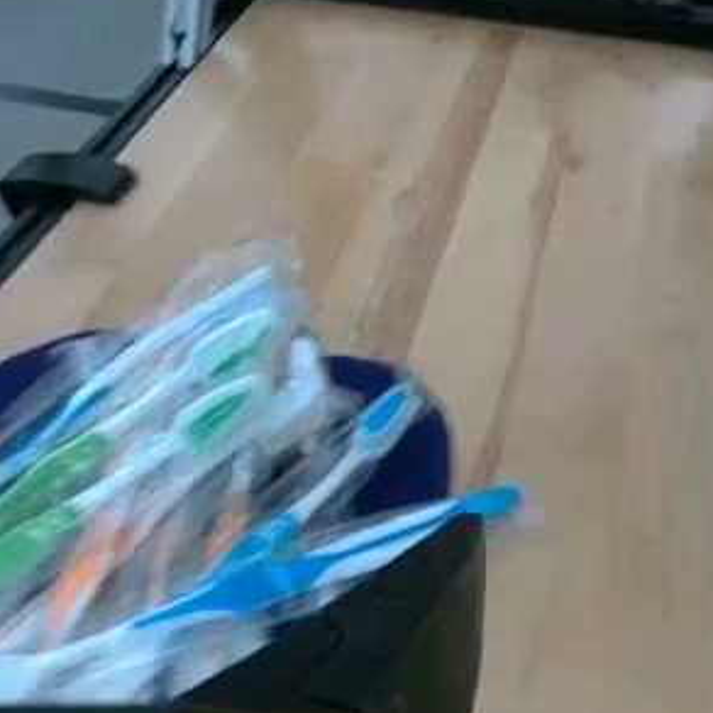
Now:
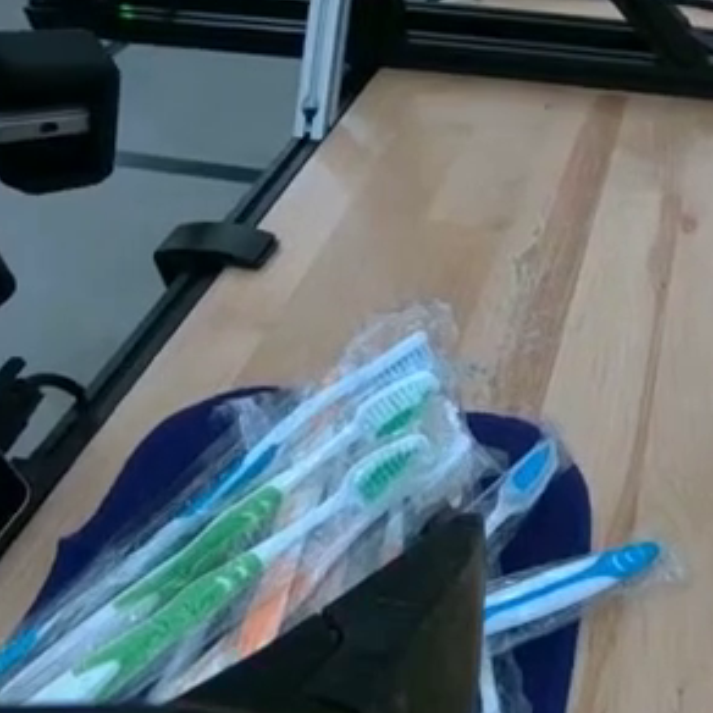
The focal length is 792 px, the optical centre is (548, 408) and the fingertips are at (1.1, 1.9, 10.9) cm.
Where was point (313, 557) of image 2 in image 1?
[143, 506]
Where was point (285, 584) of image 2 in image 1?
[110, 535]
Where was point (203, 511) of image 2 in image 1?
[22, 459]
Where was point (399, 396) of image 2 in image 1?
[235, 335]
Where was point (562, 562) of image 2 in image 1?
[416, 507]
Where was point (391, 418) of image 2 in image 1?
[227, 357]
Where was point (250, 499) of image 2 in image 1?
[72, 446]
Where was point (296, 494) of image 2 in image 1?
[123, 439]
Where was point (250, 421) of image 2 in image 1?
[89, 363]
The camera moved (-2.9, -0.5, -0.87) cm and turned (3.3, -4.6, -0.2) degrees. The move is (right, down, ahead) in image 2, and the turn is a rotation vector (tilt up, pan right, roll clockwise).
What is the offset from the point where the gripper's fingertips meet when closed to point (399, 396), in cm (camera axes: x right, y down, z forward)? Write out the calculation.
Same point in image 1: (235, 335)
Lens distortion: small
Corrected for the turn = (235, 335) rotated by (-3.3, 4.6, 0.2) degrees = (308, 381)
Parallax in x = 308 − 399 = -91 px
Pixels from centre = 308 − 548 = -240 px
Depth = (focal length × move right − pixels from centre × move ahead) / parallax = (792 × (-2.9) − (-240) × (-0.87)) / (-91) = (-2296.8 − 208.8) / (-91) = -2505.6 / (-91) = 27.5 cm
Right of the camera = (x − centre x) × depth / focal length = (399 − 548) × 27.5 / 792 = -5.2 cm
Down from the camera = (y − centre y) × depth / focal length = (396 − 408) × 27.5 / 792 = -0.4 cm
Offset = (right, down, depth) − fingertips = (-5.2, -0.4, 27.5) − (1.1, 1.9, 10.9) = (-6.3, -2.3, 16.6) cm
Is that point where the fingertips would close? no
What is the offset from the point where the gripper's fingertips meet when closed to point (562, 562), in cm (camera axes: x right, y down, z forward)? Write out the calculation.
Same point in image 1: (416, 507)
Lens distortion: small
Corrected for the turn = (416, 507) rotated by (-3.3, 4.6, 0.2) degrees = (479, 552)
Parallax in x = 479 − 562 = -83 px
Pixels from centre = 479 − 548 = -69 px
Depth = (focal length × move right − pixels from centre × move ahead) / parallax = (792 × (-2.9) − (-69) × (-0.87)) / (-83) = (-2296.8 − 60.03) / (-83) = -2356.83 / (-83) = 28.4 cm
Right of the camera = (x − centre x) × depth / focal length = (562 − 548) × 28.4 / 792 = 0.5 cm
Down from the camera = (y − centre y) × depth / focal length = (562 − 408) × 28.4 / 792 = 5.5 cm
Offset = (right, down, depth) − fingertips = (0.5, 5.5, 28.4) − (1.1, 1.9, 10.9) = (-0.6, 3.6, 17.5) cm
Is that point where the fingertips would close? no
